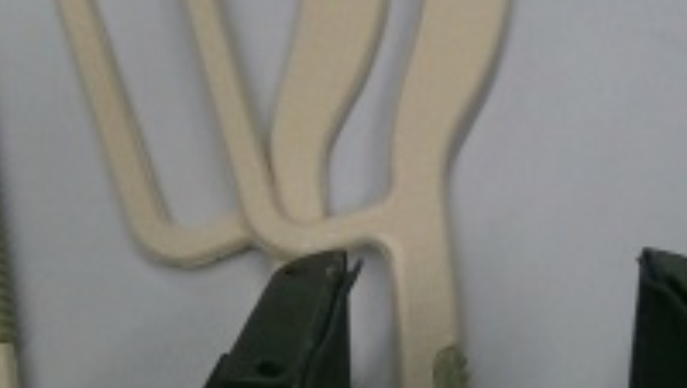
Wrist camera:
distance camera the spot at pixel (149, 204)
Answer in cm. ~14 cm
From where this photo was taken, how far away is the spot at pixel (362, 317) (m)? ~0.13 m
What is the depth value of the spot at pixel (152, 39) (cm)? ~16 cm
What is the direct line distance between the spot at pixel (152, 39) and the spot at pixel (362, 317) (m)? ~0.07 m
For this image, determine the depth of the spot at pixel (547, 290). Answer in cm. ~13 cm
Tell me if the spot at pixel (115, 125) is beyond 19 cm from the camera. No
